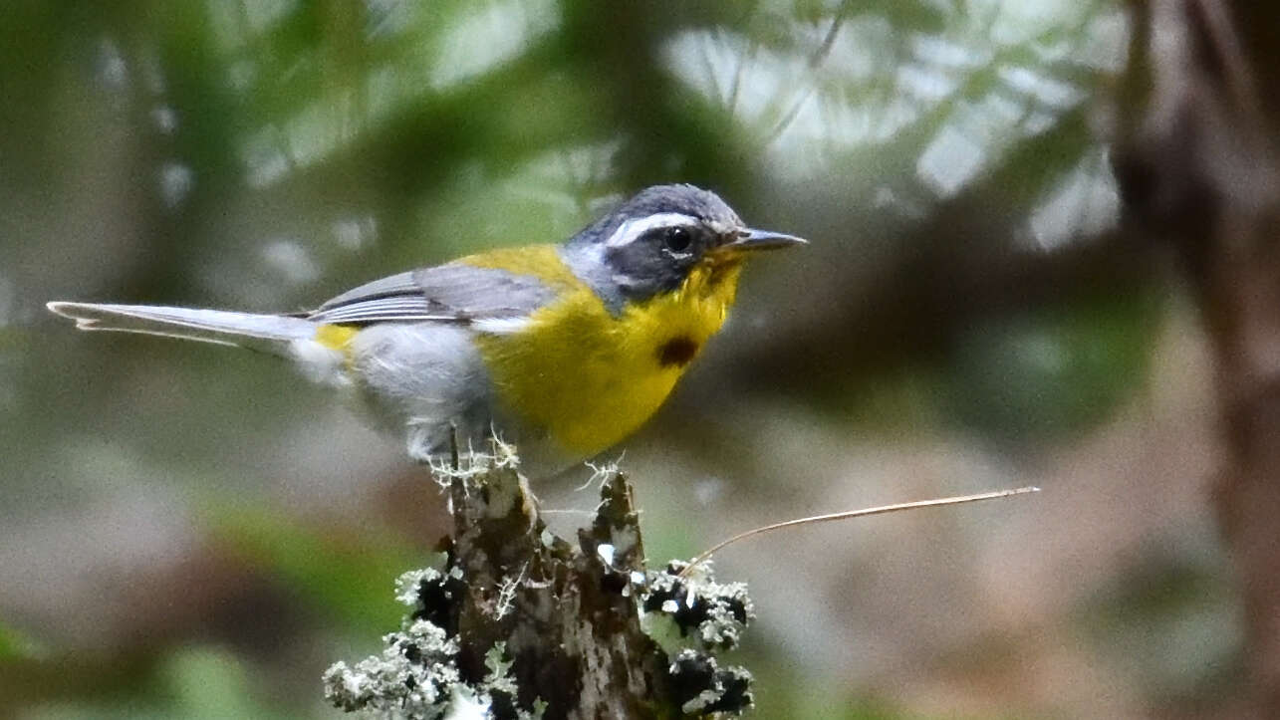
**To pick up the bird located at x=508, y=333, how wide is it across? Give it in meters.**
0.038 m.

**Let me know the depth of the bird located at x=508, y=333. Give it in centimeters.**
30.8 cm.

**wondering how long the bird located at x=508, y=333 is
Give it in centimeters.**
12.8 cm.

